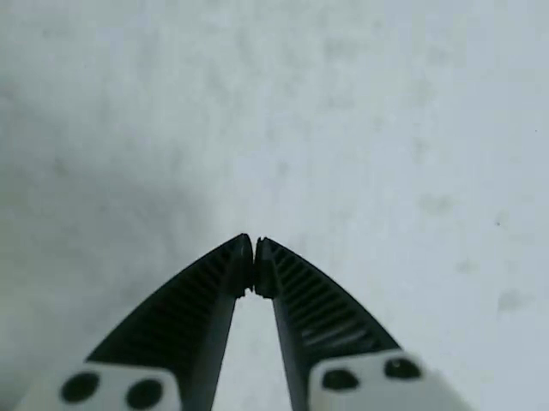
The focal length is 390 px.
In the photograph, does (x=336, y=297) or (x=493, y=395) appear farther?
(x=493, y=395)

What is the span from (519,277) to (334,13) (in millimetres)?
184

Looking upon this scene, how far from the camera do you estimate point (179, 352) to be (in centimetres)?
8.7

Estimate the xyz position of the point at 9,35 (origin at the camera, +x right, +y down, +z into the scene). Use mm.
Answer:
(-104, -65, 145)

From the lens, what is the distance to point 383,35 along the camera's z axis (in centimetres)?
20.3

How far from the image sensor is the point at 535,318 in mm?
232

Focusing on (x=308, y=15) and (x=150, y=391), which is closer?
(x=150, y=391)

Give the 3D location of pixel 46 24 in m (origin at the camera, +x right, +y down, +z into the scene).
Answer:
(-0.093, -0.071, 0.151)

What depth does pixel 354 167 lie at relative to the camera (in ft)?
0.658

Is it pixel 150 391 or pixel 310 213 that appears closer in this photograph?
pixel 150 391

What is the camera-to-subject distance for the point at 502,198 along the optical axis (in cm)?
23.3

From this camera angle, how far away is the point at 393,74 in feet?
0.678

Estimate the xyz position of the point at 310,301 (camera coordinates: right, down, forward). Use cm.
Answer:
(0.7, 2.5, 10.1)

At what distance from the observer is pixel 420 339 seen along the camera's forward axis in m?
0.211

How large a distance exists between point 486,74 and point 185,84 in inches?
6.81

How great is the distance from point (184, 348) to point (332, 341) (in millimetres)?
34

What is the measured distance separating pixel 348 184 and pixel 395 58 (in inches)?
2.84

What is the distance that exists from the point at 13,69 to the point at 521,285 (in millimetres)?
277

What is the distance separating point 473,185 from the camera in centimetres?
22.5

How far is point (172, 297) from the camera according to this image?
3.99 inches

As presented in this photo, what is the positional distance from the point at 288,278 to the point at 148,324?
0.125 ft
